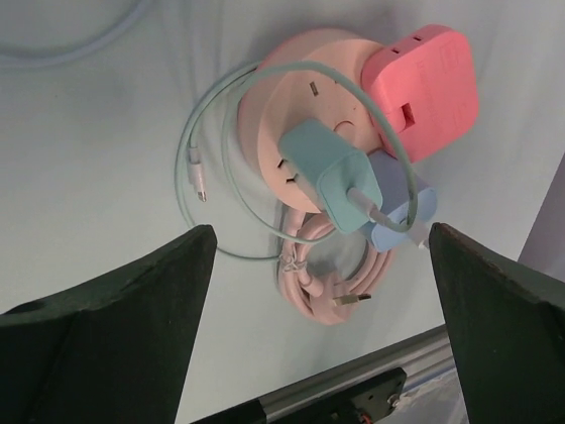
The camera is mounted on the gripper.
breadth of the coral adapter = 5.3cm
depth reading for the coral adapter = 19.8cm
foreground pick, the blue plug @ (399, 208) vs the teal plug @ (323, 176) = the teal plug
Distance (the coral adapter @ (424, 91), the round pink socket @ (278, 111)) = 7.3cm
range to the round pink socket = 19.4cm
